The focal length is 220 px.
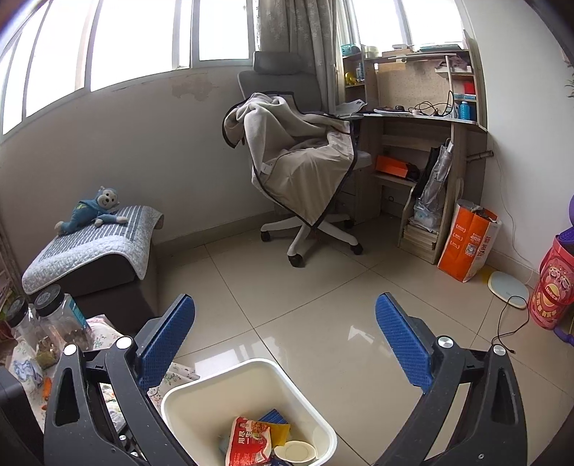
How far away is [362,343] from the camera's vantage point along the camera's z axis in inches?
24.92

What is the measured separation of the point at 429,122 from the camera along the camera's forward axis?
0.87 m

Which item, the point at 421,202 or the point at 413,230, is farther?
the point at 413,230

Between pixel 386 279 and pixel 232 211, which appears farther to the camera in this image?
pixel 232 211

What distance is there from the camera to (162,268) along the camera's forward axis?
42.85 inches

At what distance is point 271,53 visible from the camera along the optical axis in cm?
99.8

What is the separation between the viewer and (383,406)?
1.384 feet

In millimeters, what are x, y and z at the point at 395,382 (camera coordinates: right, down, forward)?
(311, 429, 480)

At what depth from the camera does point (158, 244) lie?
116.1cm

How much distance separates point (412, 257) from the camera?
40.30 inches

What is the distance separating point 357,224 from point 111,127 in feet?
5.20

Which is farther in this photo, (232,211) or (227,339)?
(232,211)

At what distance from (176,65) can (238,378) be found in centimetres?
144.2

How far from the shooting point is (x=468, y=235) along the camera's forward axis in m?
0.73

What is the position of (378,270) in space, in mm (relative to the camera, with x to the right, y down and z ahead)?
(424, 172, 970)

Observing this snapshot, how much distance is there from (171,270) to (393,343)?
3.912ft

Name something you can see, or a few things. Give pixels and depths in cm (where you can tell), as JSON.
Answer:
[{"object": "red wrapper", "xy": [246, 443]}, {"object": "orange bag", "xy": [467, 244], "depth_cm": 73.7}]

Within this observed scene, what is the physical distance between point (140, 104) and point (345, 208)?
1398 millimetres
